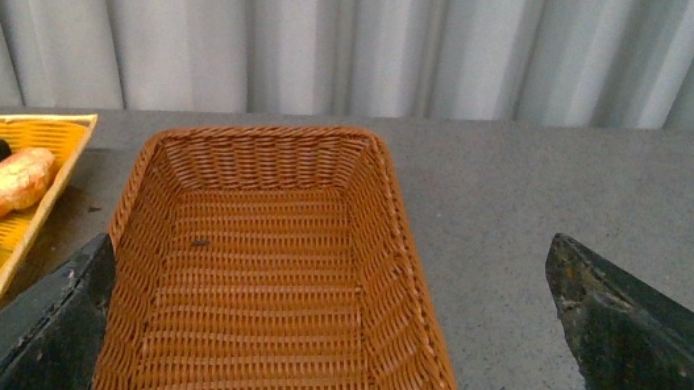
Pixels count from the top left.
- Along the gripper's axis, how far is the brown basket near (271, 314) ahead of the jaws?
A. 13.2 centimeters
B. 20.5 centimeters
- B. 20.5 centimeters
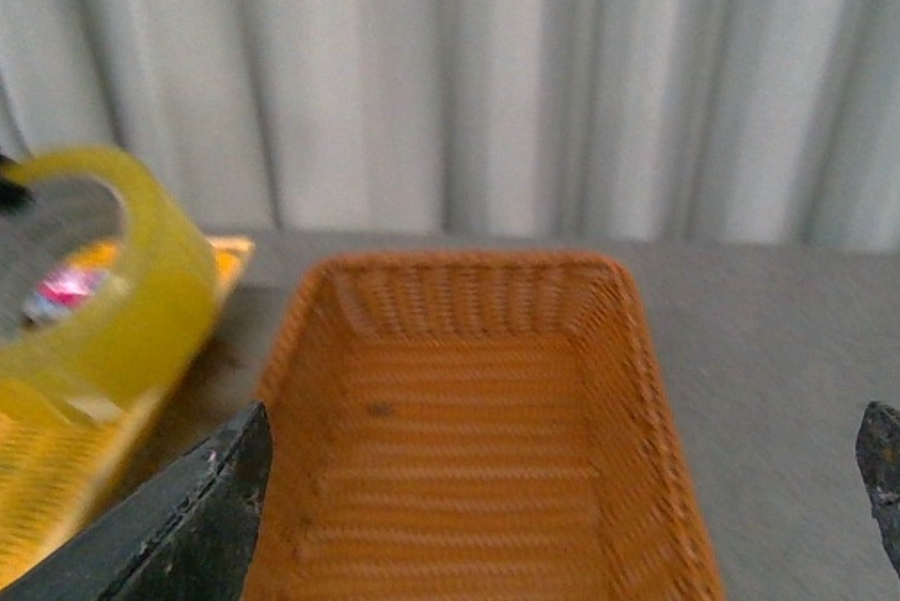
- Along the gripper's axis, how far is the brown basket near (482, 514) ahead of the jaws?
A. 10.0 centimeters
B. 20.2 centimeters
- B. 20.2 centimeters
